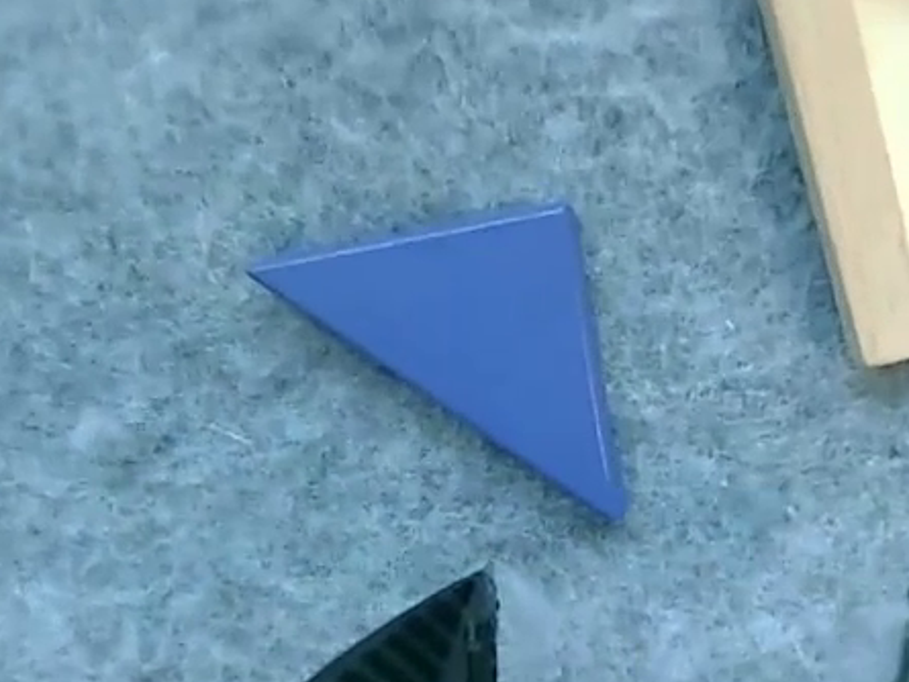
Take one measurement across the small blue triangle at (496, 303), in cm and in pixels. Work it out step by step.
True size ≈ 3.2 cm
Edges: (434, 397), (564, 204)
Size in pixels = √((564 - 434)² + (397 - 204)²) = 233 px
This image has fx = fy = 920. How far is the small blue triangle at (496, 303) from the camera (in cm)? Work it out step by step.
Depth = focal length × true size / size in pixels = 920 × 3.2 / 233 = 12.6 cm
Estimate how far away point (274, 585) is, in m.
0.15
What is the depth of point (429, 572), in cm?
14.5
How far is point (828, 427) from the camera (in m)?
0.14
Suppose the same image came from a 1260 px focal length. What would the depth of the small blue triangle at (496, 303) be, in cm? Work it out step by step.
Depth = focal length × true size / size in pixels = 1260 × 3.2 / 233 = 17.3 cm
